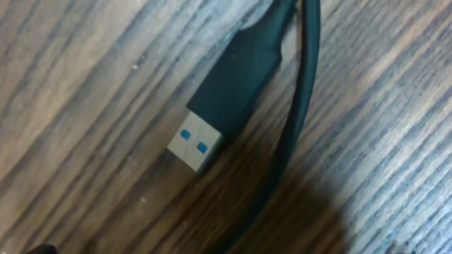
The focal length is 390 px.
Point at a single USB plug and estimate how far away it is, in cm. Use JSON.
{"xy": [226, 97], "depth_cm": 10.7}
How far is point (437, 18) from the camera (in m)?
0.103
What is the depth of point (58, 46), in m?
0.109
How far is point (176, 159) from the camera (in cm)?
11.1
